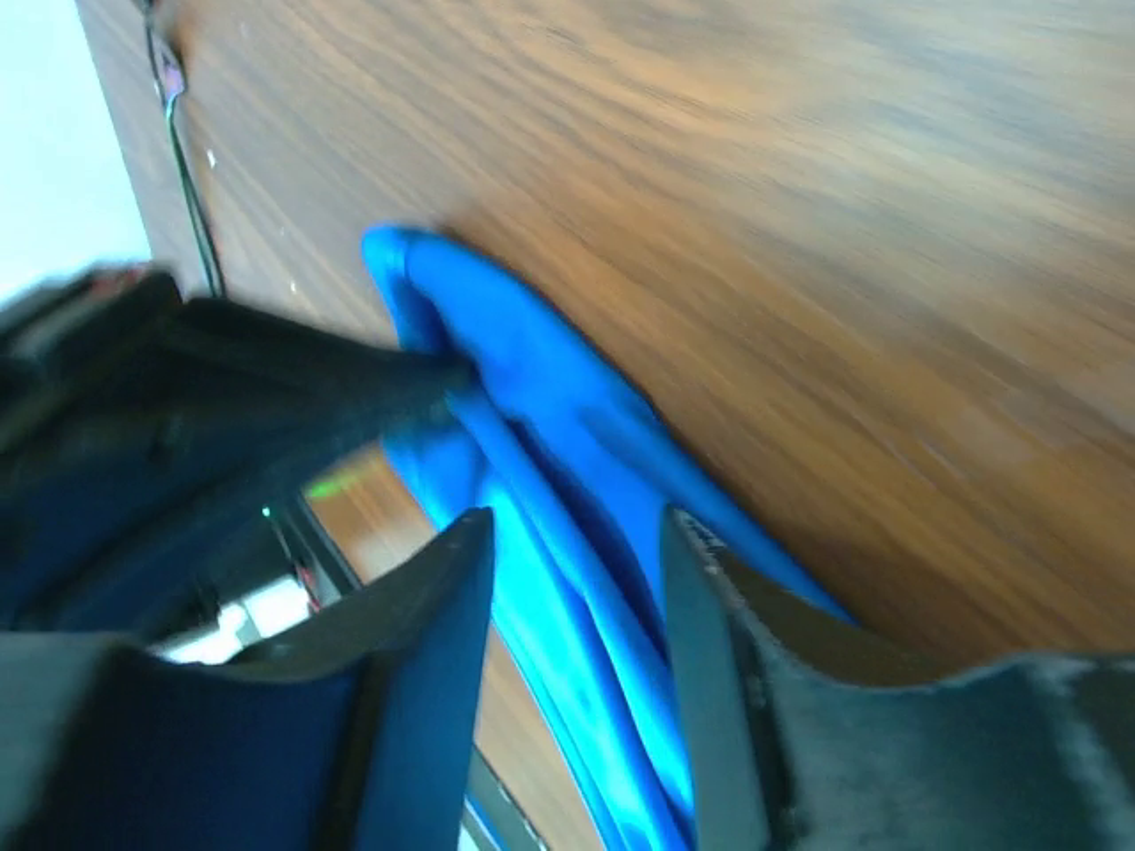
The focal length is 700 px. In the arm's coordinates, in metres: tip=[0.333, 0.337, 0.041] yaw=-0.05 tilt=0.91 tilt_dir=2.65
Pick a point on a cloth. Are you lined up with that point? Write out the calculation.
Cloth: pixel (554, 444)
Spot straight below the gripper: (620, 496)
Offset right in the picture: about -0.025 m
Offset up in the picture: about 0.003 m
Picture right, in the arm's axes = (cos(yaw), sin(yaw)) = (cos(-0.05), sin(-0.05)) = (0.999, -0.050)
Picture up, in the arm's axes = (-sin(yaw), cos(yaw)) = (0.050, 0.999)
Move = offset right * picture right + offset up * picture up = -0.025 * (0.999, -0.050) + 0.003 * (0.050, 0.999) = (-0.025, 0.004) m
Goal = tip + move = (0.333, 0.337) + (-0.025, 0.004) = (0.308, 0.341) m
Distance to move = sqrt((-0.025)^2 + 0.004^2) = 0.025 m
Lined up (within 0.02 m)? 0.025 >= 0.02, so no
